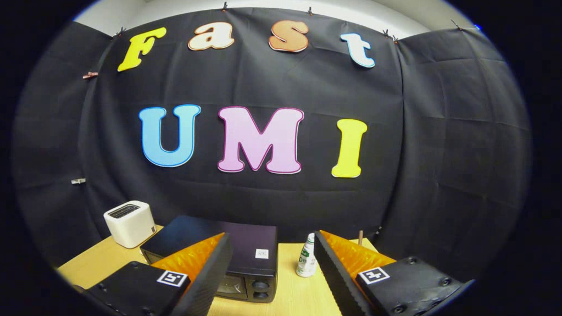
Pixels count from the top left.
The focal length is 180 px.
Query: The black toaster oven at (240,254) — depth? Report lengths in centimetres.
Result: 32.9 centimetres.
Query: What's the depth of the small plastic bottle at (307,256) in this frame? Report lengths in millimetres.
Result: 424 millimetres.
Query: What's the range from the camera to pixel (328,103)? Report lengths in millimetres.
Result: 755 millimetres.
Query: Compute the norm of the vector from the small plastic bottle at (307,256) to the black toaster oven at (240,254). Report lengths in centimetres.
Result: 20.1 centimetres.
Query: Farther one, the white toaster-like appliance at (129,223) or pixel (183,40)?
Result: Pixel (183,40).
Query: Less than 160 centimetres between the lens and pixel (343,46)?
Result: Yes.
